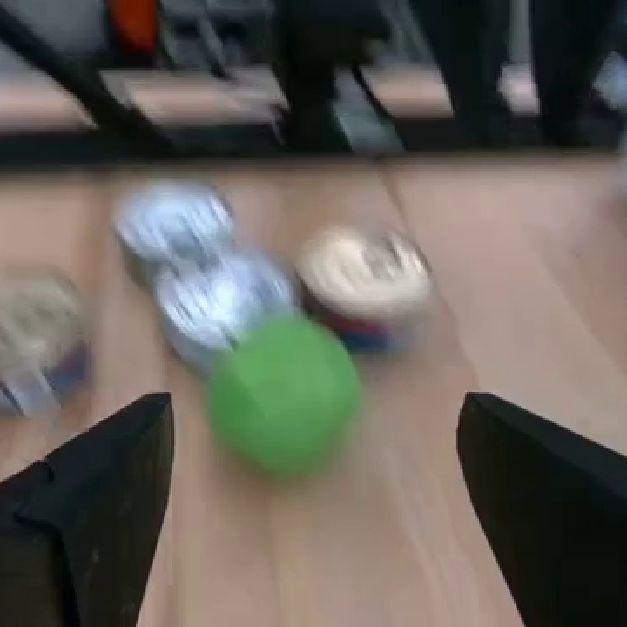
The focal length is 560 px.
fingertips to the apple at column 284, row 396: 15.8 cm.
